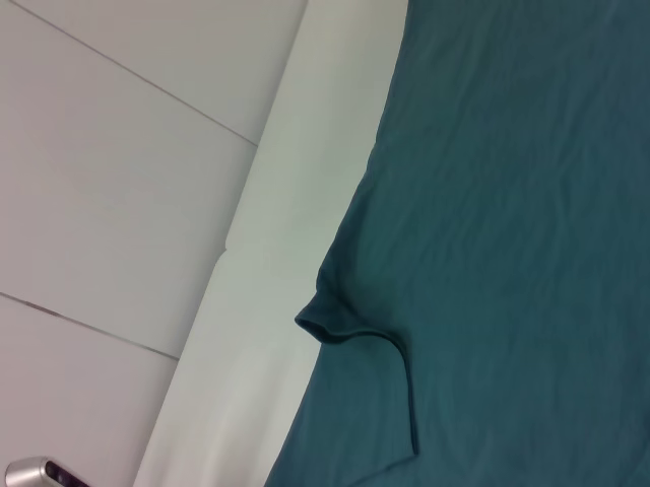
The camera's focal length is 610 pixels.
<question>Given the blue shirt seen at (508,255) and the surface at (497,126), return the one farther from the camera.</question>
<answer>the surface at (497,126)</answer>
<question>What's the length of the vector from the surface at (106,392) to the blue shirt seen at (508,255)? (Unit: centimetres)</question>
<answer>66.1 centimetres</answer>
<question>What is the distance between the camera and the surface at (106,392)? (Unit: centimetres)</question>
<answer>88.1 centimetres</answer>
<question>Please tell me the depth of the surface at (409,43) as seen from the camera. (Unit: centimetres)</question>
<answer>71.4 centimetres</answer>
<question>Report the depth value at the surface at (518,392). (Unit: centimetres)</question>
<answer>37.9 centimetres</answer>
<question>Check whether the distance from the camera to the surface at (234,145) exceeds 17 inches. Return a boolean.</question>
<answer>true</answer>
